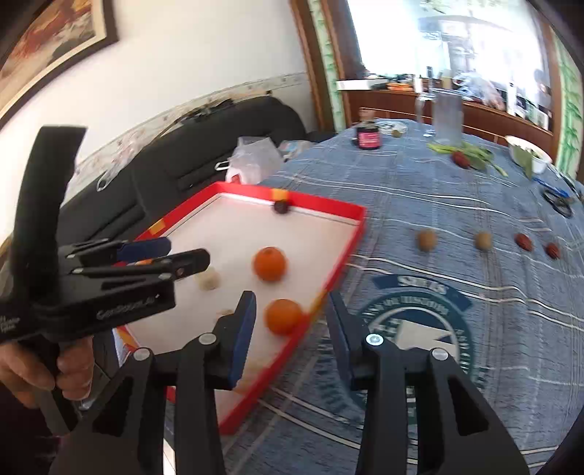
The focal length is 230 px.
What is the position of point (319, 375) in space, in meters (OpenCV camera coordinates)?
(0.023, 0.100, 0.146)

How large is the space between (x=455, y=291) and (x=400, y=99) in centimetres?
108.2

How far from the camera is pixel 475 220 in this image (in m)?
0.225

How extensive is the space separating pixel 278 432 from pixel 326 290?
12.0 centimetres

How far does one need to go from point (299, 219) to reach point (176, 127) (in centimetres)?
112.4

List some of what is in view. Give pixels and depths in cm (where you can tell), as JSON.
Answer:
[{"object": "bowl", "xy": [543, 164]}, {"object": "orange", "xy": [283, 316], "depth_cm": 16.0}, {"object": "dark jar", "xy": [369, 139], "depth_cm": 44.2}, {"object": "glass jug", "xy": [447, 117]}]

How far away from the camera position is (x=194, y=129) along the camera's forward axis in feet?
3.175

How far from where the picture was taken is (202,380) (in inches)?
2.12

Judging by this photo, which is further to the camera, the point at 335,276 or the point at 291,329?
the point at 335,276

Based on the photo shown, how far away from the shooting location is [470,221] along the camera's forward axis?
227 millimetres

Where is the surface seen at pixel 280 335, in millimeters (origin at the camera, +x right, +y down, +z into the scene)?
(-7, 72, 162)

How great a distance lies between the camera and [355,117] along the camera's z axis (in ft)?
3.858

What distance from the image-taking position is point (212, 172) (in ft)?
3.352

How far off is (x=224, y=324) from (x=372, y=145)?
0.491 metres

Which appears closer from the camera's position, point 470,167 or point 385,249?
point 385,249

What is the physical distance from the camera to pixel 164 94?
3.011ft

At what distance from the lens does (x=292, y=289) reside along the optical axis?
20.8 centimetres

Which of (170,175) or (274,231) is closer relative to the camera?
(274,231)
